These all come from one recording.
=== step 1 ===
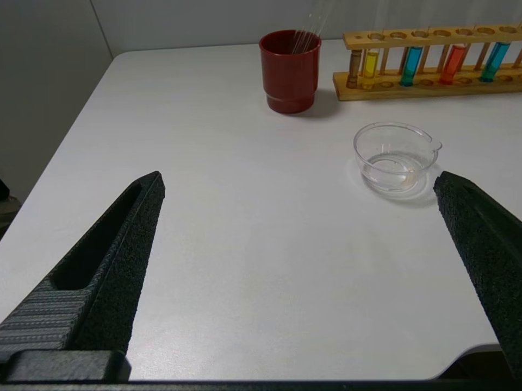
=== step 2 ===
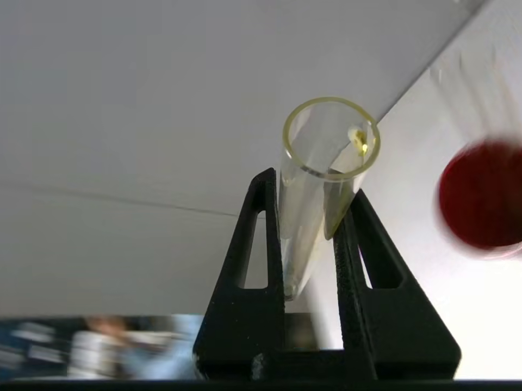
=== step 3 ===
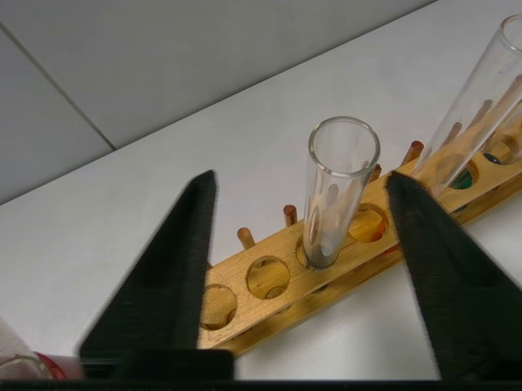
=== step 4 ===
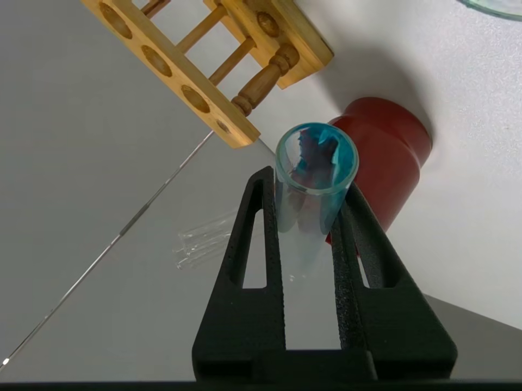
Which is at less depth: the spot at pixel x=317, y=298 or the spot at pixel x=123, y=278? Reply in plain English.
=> In the depth comparison of the spot at pixel x=317, y=298 and the spot at pixel x=123, y=278, the closer one is the spot at pixel x=123, y=278.
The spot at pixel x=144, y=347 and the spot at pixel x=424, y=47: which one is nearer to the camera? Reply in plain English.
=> Of the spot at pixel x=144, y=347 and the spot at pixel x=424, y=47, nearest the camera position is the spot at pixel x=424, y=47.
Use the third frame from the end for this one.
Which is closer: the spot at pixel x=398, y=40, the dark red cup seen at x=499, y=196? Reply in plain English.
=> When the spot at pixel x=398, y=40 and the dark red cup seen at x=499, y=196 are compared by distance to the camera, the closer is the dark red cup seen at x=499, y=196.
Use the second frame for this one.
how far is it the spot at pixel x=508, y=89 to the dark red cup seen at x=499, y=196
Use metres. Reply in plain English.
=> A string stretched from the spot at pixel x=508, y=89 to the dark red cup seen at x=499, y=196 would measure 0.114 m.
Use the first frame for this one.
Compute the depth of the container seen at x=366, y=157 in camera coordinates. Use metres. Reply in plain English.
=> The container seen at x=366, y=157 appears at a camera distance of 0.414 m.
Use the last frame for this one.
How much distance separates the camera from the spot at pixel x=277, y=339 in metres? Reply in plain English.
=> The picture puts the spot at pixel x=277, y=339 at a depth of 0.071 m.
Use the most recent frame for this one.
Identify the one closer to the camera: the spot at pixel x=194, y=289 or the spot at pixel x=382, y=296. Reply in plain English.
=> Looking at the spot at pixel x=194, y=289 and the spot at pixel x=382, y=296, what sits nearer the lens is the spot at pixel x=382, y=296.
